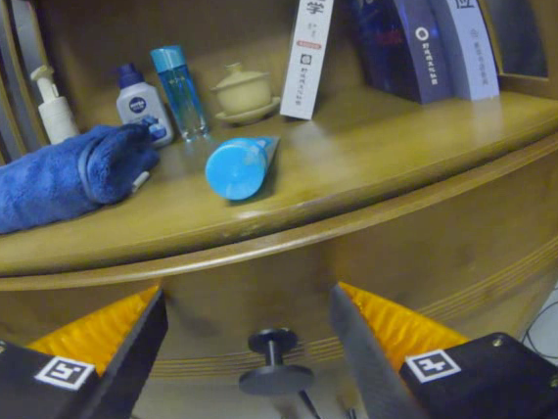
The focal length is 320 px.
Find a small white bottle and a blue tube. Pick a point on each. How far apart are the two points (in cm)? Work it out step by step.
Small white bottle: at (141, 105), depth: about 39.9 cm
Blue tube: at (240, 164), depth: about 16.1 cm
Gap across the image: about 16.8 cm
Depth gap = 39.9 - 16.1 = 23.8 cm
Distance = sqrt(gap across the image^2 + depth gap^2) = sqrt(16.8^2 + 23.8^2) = 29.1 cm
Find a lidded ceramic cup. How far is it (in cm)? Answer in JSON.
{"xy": [243, 91], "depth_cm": 36.1}
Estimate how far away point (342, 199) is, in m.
0.142
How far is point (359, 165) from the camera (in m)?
0.166
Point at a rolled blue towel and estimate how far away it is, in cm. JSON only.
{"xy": [60, 179], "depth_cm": 20.6}
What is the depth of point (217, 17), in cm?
42.6
